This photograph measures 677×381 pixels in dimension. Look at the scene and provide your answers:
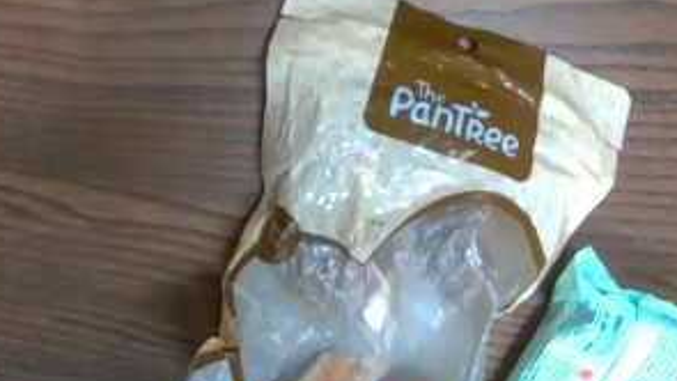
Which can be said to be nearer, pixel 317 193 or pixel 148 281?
pixel 317 193

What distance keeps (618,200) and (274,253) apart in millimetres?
154

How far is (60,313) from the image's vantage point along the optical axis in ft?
1.02

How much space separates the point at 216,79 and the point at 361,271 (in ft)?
0.33

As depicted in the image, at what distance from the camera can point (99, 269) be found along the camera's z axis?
312 millimetres

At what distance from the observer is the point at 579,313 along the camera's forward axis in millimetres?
305

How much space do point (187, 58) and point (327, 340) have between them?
0.13 meters

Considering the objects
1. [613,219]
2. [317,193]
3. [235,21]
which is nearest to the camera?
[317,193]

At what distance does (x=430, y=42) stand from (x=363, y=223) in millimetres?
79

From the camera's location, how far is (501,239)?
0.29m

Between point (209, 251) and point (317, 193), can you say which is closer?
point (317, 193)

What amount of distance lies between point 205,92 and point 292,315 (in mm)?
97

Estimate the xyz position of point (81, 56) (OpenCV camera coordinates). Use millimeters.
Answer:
(-106, -55, 303)

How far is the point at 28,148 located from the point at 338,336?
0.483 ft

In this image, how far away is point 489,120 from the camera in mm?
291

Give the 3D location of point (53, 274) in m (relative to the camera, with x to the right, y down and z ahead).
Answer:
(-0.117, 0.034, 0.310)

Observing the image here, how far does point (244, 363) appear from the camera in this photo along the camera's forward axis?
0.975 feet

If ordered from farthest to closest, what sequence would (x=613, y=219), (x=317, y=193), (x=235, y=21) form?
1. (x=613, y=219)
2. (x=235, y=21)
3. (x=317, y=193)

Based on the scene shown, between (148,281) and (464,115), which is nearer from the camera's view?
(464,115)

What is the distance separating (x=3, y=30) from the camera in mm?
299

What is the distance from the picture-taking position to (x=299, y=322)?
0.976ft

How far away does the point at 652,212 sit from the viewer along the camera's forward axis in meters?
0.33

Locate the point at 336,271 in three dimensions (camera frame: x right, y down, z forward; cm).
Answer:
(-0.1, 3.1, 28.9)
